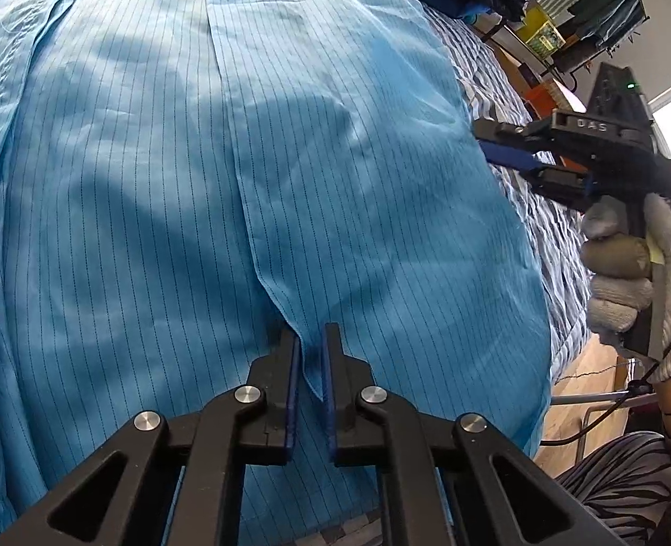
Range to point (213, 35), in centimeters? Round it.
14 centimeters.
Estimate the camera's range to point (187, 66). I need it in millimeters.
124 millimeters.
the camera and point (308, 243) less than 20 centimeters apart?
Yes.
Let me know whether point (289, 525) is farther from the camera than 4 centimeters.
Yes.
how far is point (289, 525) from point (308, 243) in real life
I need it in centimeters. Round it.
12 centimeters.
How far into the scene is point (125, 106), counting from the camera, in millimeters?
106 millimeters.
